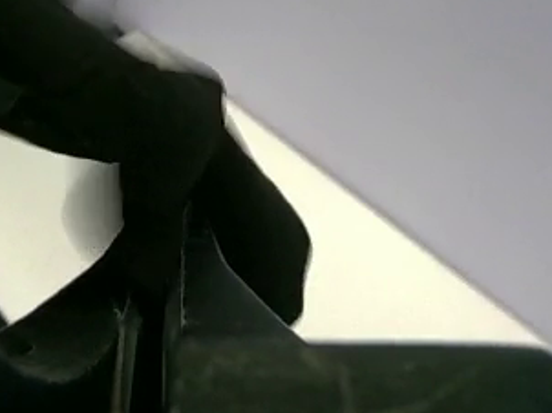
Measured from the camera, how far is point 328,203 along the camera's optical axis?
674 mm

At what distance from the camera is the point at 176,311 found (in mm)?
88

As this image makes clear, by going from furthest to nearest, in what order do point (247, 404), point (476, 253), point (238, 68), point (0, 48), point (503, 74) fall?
1. point (238, 68)
2. point (476, 253)
3. point (503, 74)
4. point (0, 48)
5. point (247, 404)

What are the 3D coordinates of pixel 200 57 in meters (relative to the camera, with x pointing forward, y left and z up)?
(0.783, 0.084, 0.165)

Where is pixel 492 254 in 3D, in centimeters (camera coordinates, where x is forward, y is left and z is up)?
(61.3, -17.5, -3.8)

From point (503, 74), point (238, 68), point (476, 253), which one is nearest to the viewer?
point (503, 74)

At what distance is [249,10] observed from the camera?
704 millimetres

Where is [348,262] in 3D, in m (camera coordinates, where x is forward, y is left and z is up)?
(0.625, -0.059, -0.046)

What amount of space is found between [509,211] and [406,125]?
0.353ft

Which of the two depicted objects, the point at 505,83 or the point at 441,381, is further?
the point at 505,83

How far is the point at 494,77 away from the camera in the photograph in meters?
0.553

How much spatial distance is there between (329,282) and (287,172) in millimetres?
133

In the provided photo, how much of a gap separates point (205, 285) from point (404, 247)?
1.864 ft

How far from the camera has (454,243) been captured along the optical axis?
0.636 meters

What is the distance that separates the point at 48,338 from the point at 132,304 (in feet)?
0.051

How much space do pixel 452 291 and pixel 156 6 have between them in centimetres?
45.1

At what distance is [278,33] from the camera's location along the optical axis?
689 mm

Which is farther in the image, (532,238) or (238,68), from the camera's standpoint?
(238,68)

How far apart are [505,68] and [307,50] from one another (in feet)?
0.631

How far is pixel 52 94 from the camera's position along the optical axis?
0.358 ft

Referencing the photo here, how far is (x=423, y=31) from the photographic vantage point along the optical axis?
0.579 metres

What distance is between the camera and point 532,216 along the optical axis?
22.62 inches

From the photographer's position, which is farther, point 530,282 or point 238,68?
point 238,68
